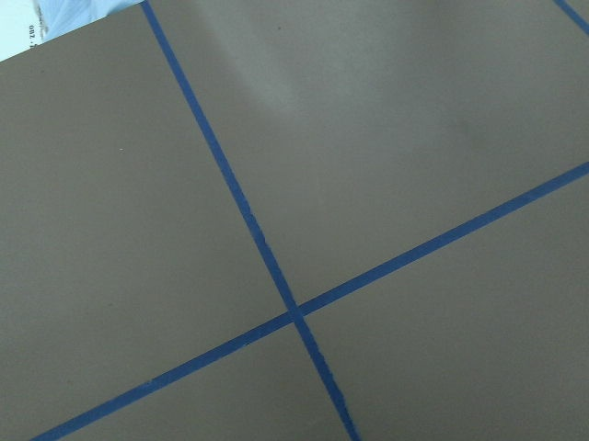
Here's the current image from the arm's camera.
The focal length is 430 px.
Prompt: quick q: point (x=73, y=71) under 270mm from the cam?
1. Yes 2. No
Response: 2

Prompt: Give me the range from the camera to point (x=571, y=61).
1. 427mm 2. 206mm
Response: 1

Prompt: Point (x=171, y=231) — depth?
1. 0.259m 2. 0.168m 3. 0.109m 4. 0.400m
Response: 4

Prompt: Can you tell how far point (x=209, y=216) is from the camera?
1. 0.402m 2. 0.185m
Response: 1

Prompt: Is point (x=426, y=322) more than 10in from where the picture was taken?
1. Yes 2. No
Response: 1

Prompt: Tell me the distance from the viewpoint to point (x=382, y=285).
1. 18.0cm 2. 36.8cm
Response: 2

